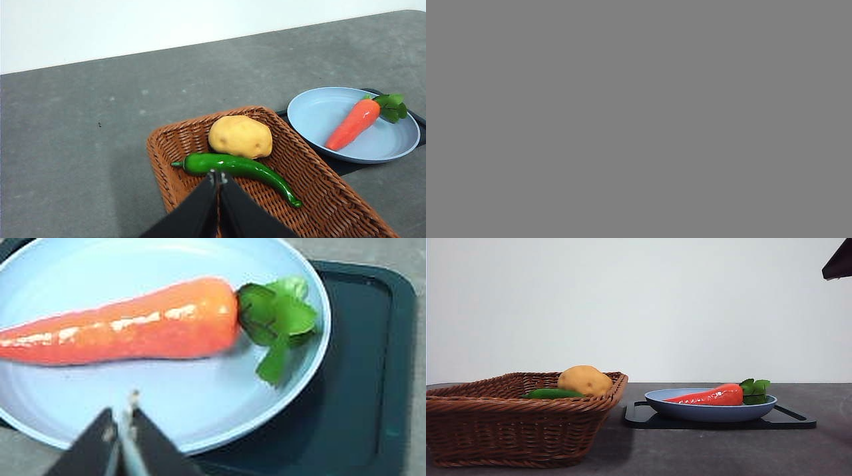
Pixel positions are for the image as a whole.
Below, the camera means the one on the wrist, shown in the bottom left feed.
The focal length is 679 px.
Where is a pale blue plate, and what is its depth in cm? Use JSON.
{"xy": [124, 258], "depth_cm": 42.7}
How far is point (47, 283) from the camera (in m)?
0.414
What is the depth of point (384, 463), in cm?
30.8
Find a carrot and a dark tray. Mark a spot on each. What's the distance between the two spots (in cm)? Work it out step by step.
Carrot: at (132, 324), depth ≈ 35.1 cm
Dark tray: at (351, 418), depth ≈ 33.1 cm
Difference across the image ≈ 11.5 cm
Depth difference = 35.1 − 33.1 = 2.0 cm
Total distance = √(difference across the image² + depth difference²) = √(11.5² + 2.0²) = 11.7 cm
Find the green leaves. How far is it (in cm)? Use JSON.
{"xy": [278, 316], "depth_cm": 32.9}
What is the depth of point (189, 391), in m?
0.350
